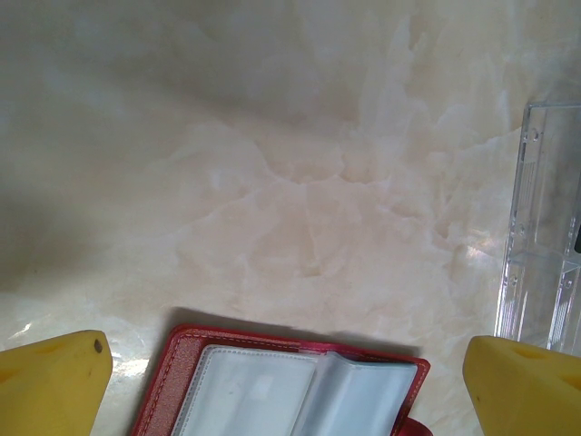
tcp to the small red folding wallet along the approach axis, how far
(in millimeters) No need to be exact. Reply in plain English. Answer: Close to 29 millimeters.
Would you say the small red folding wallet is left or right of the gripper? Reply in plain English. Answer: Left for the small red folding wallet.
